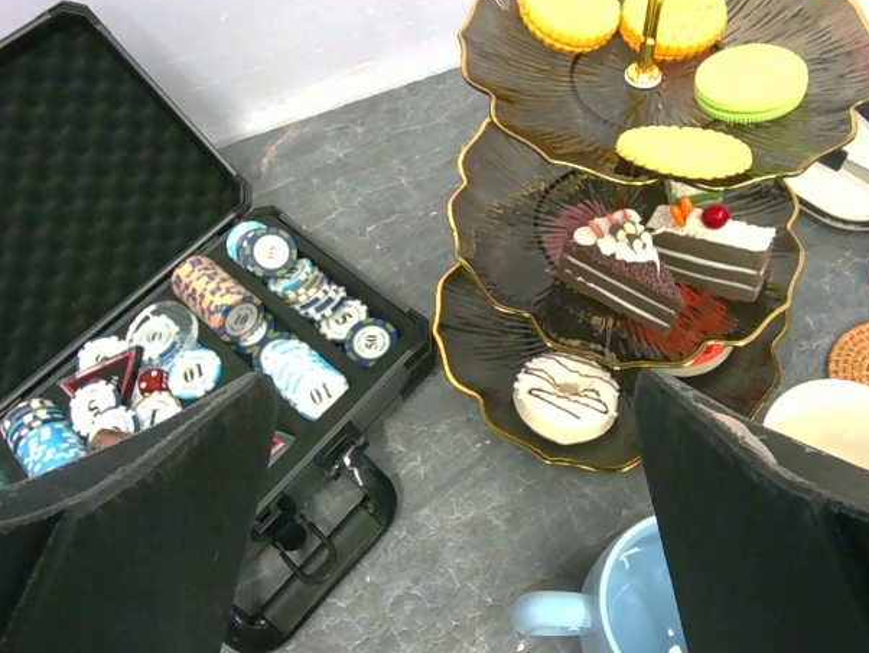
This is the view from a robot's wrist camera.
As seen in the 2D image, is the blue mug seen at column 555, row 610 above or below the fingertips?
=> below
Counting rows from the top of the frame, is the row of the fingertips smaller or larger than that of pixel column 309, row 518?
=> smaller
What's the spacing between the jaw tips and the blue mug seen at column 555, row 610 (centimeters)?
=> approximately 20.7 centimeters
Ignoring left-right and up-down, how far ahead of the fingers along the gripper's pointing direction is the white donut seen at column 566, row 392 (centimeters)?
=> approximately 13.9 centimeters
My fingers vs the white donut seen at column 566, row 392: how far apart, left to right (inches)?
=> 2.9 inches right
